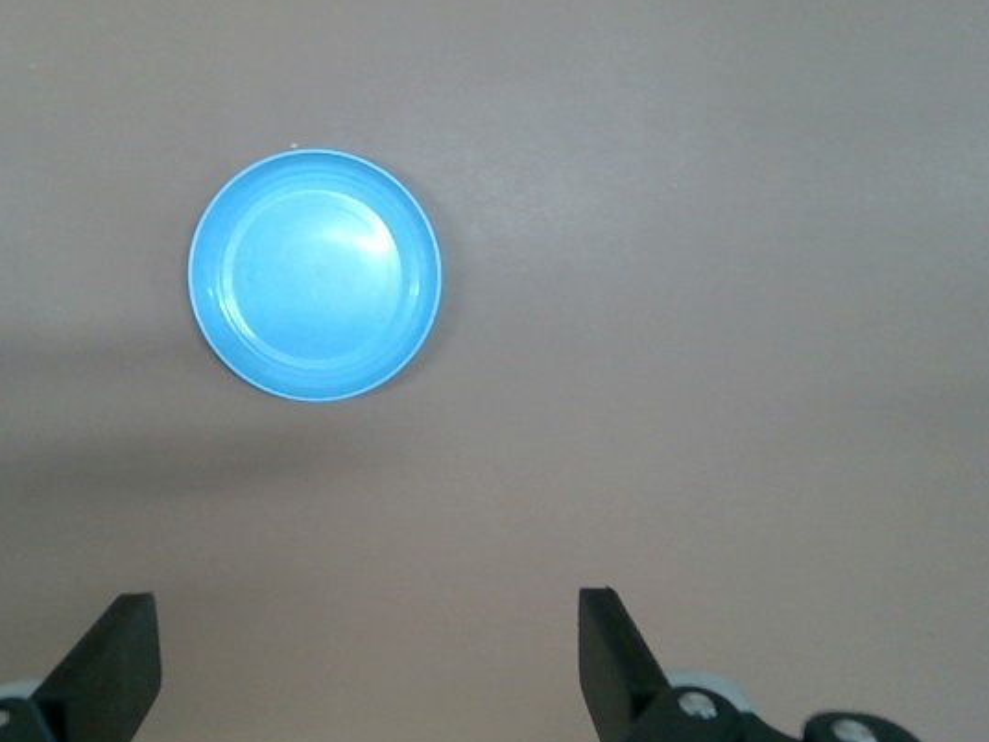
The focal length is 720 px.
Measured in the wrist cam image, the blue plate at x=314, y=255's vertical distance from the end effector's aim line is 8.1 centimeters up.
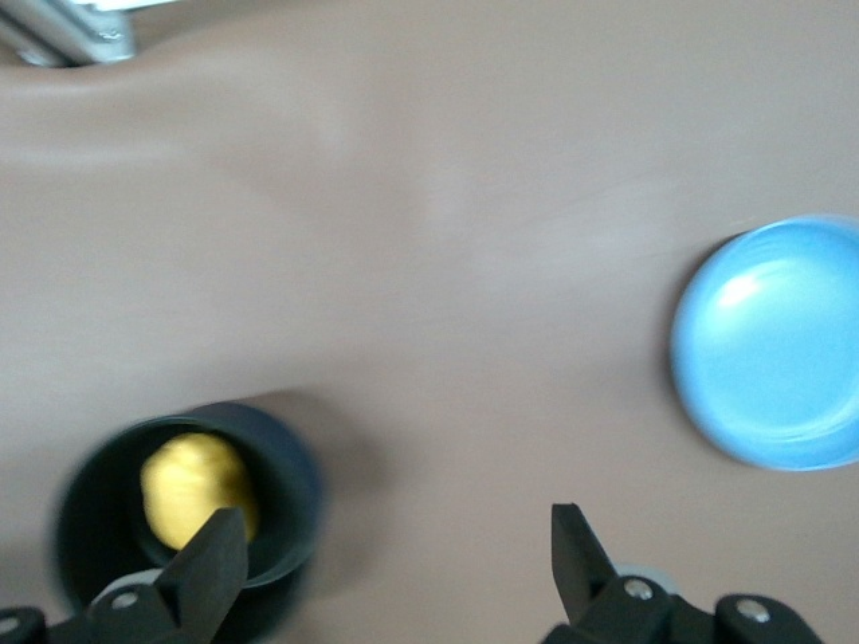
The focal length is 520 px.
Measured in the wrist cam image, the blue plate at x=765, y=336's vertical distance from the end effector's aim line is 1.9 centimeters up.
